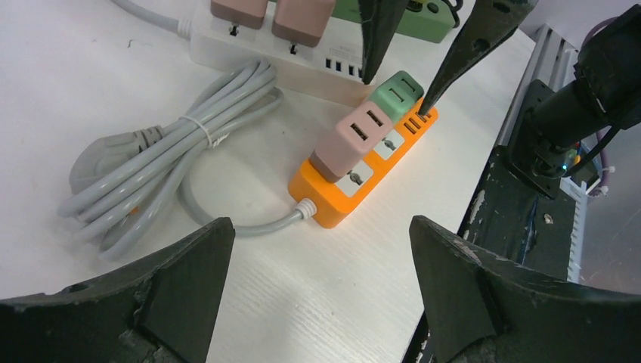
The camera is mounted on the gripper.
(1) To grab the black rail at pixel column 522, row 219, should the gripper move toward the right or left side of the image? Answer in JSON.
Solution: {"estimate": "right"}
(2) If you trim the photo inward from its right edge, which gets cut off first, the white power strip at pixel column 267, row 53 or the black rail at pixel column 522, row 219? Answer in JSON.
Solution: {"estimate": "the black rail"}
(3) A laser rangefinder at the camera fires one pulse that strikes both the black rail at pixel column 522, row 219 and the pink plug at pixel column 350, row 139. Does the reflection off the black rail at pixel column 522, row 219 come back earlier? Answer in JSON.
Solution: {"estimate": "no"}
(4) Gripper's leading side when heading for the green plug at pixel column 395, row 94, camera view: right or left? Answer in JSON.
Solution: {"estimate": "right"}
(5) Scanning the gripper right-to-left across the camera view, does it line up with the white power strip at pixel column 267, row 53 before or after crossing where it is now? Answer in JSON.
Solution: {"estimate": "after"}
